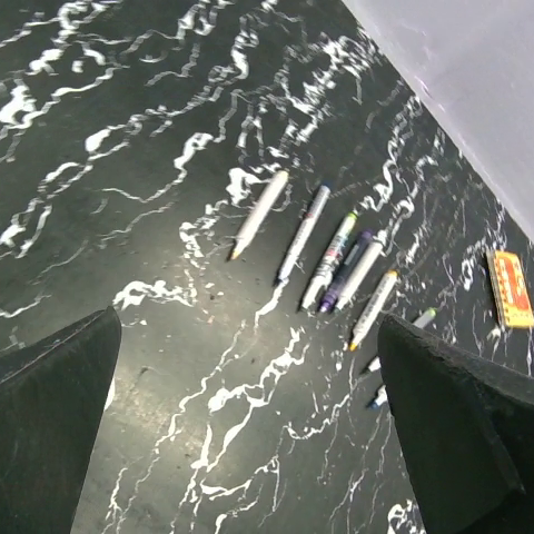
Please say if the magenta-capped pen at pixel (364, 238) is on the left or right of the tool. Answer in a sentence.
Pretty sure it's right.
How much farther forward along the approach axis is the marker at pixel (250, 225) than the fingertips, in cm? No need to be exact. Tell me briefly.
About 20 cm.
How far ahead of your fingertips is the magenta-capped pen at pixel (364, 238), counting only the way the gripper faces, in cm? No need to be exact. Tell me briefly.
25 cm ahead.
